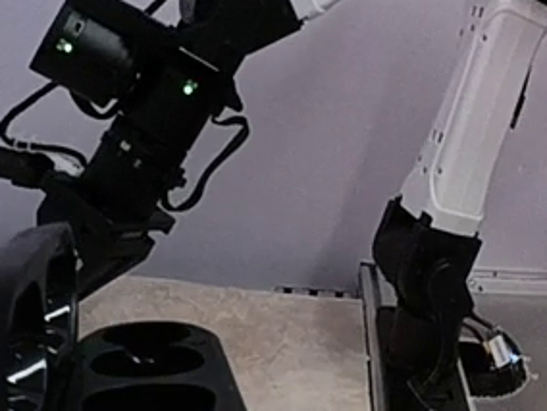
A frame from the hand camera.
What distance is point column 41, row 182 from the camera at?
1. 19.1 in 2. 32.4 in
1

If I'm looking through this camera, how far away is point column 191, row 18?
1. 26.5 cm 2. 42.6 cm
2

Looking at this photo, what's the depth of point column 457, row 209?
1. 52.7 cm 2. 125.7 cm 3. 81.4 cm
1

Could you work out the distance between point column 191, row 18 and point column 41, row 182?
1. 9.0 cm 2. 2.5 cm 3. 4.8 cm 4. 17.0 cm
4

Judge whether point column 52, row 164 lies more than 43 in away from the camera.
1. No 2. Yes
1

